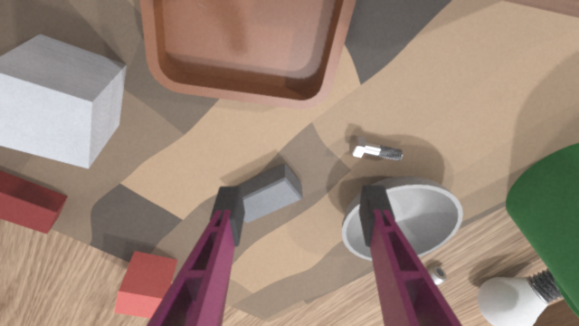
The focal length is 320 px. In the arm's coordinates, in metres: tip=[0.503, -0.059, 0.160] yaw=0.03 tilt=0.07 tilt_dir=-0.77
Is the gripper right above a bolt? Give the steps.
Bolt: pixel (373, 148)
Spot straight below the gripper: (293, 98)
Error right in the image ≈ 0.049 m
Error up in the image ≈ -0.032 m
Image right, in the arm's axes = (cos(yaw), sin(yaw)) = (cos(0.03), sin(0.03)) = (1.000, 0.030)
Image up, in the arm's axes = (-sin(yaw), cos(yaw)) = (-0.030, 1.000)
Move = error right × image right + error up × image up = 0.049 × (1.000, 0.030) + (-0.032) × (-0.030, 1.000) = (0.050, -0.031) m
Goal = tip + move = (0.503, -0.059) + (0.050, -0.031) = (0.553, -0.090) m
Length of the move = √(0.050² + (-0.031)²) = 0.059 m
Lined up (within 0.02 m)? 0.059 ≥ 0.02, so no
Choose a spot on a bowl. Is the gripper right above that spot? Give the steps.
Bowl: pixel (412, 215)
Spot straight below the gripper: (293, 98)
Error right in the image ≈ 0.091 m
Error up in the image ≈ -0.104 m
Image right, in the arm's axes = (cos(yaw), sin(yaw)) = (cos(0.03), sin(0.03)) = (1.000, 0.030)
Image up, in the arm's axes = (-sin(yaw), cos(yaw)) = (-0.030, 1.000)
Move = error right × image right + error up × image up = 0.091 × (1.000, 0.030) + (-0.104) × (-0.030, 1.000) = (0.094, -0.101) m
Goal = tip + move = (0.503, -0.059) + (0.094, -0.101) = (0.597, -0.160) m
Length of the move = √(0.094² + (-0.101)²) = 0.138 m
Lined up (within 0.02 m)? 0.138 ≥ 0.02, so no
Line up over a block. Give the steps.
Block: pixel (270, 192)
Spot straight below the gripper: (293, 98)
Error right in the image ≈ -0.019 m
Error up in the image ≈ -0.059 m
Image right, in the arm's axes = (cos(yaw), sin(yaw)) = (cos(0.03), sin(0.03)) = (1.000, 0.030)
Image up, in the arm's axes = (-sin(yaw), cos(yaw)) = (-0.030, 1.000)
Move = error right × image right + error up × image up = -0.019 × (1.000, 0.030) + (-0.059) × (-0.030, 1.000) = (-0.017, -0.060) m
Goal = tip + move = (0.503, -0.059) + (-0.017, -0.060) = (0.486, -0.119) m
Length of the move = √((-0.017)² + (-0.060)²) = 0.062 m
Lined up to begin with (within 0.02 m)? 0.062 ≥ 0.02, so no
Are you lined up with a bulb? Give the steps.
Bulb: pixel (517, 298)
Spot straight below the gripper: (293, 98)
Error right in the image ≈ 0.195 m
Error up in the image ≈ -0.194 m
Image right, in the arm's axes = (cos(yaw), sin(yaw)) = (cos(0.03), sin(0.03)) = (1.000, 0.030)
Image up, in the arm's axes = (-sin(yaw), cos(yaw)) = (-0.030, 1.000)
Move = error right × image right + error up × image up = 0.195 × (1.000, 0.030) + (-0.194) × (-0.030, 1.000) = (0.201, -0.188) m
Goal = tip + move = (0.503, -0.059) + (0.201, -0.188) = (0.704, -0.247) m
Length of the move = √(0.201² + (-0.188)²) = 0.275 m
Lined up (within 0.02 m)? 0.275 ≥ 0.02, so no
